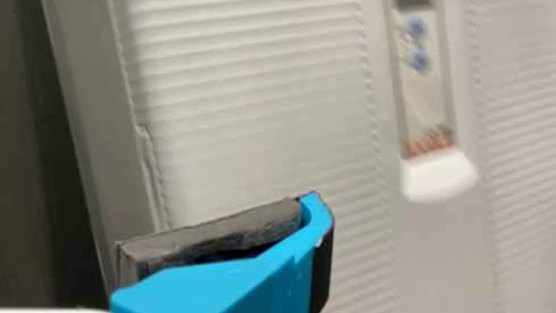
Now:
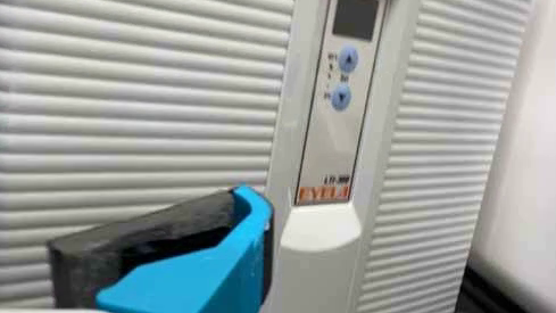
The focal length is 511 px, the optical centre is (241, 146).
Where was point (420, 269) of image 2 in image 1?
[545, 195]
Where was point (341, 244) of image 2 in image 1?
[461, 187]
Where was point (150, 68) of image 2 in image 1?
[262, 81]
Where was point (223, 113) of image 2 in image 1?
[326, 100]
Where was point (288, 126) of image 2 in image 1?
[382, 98]
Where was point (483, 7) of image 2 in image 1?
out of view
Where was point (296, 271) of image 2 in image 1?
[426, 219]
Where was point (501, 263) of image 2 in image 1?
out of view
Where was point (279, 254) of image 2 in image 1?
[407, 207]
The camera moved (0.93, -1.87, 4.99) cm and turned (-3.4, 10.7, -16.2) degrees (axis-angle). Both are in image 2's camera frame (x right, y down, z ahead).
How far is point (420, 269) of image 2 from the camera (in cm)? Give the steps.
Same point in image 1: (545, 195)
Lens distortion: small
Corrected for the turn = (545, 195) rotated by (3.4, -10.7, 16.2) degrees = (408, 225)
Disparity in y = 225 - 269 = -44 px
Pixels from centre = 225 - 146 = 79 px
Depth = (focal length × move down - pixels from centre × move ahead) / disparity = (511 × (-1.87) - 79 × 4.99) / (-44) = (-955.57 - 394.21) / (-44) = -1349.78 / (-44) = 30.7 cm
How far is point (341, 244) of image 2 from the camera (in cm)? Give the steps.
Same point in image 1: (461, 187)
Lens distortion: small
Corrected for the turn = (461, 187) rotated by (3.4, -10.7, 16.2) degrees = (341, 199)
Disparity in y = 199 - 244 = -45 px
Pixels from centre = 199 - 146 = 53 px
Depth = (focal length × move down - pixels from centre × move ahead) / disparity = (511 × (-1.87) - 53 × 4.99) / (-45) = (-955.57 - 264.47) / (-45) = -1220.04 / (-45) = 27.1 cm
